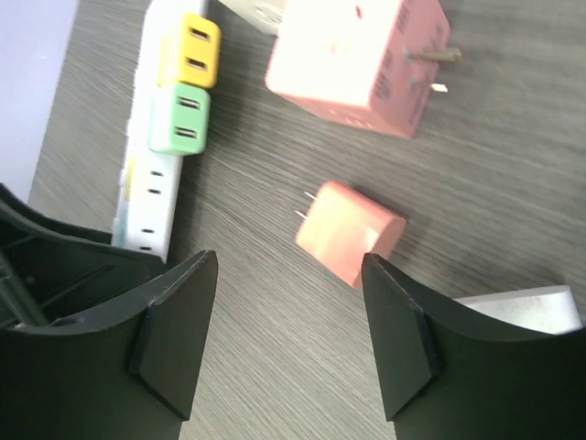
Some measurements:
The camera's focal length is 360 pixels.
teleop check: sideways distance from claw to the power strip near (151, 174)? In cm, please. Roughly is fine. It's 10 centimetres to the left.
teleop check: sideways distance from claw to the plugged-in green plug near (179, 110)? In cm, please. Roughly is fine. It's 7 centimetres to the left.
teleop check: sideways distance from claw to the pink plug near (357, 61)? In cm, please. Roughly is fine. It's 3 centimetres to the right.
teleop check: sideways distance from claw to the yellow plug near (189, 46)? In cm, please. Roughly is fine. It's 6 centimetres to the left.
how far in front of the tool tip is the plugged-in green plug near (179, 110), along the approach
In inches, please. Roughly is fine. About 4 inches, forward only.
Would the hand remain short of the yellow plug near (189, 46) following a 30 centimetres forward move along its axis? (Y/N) N
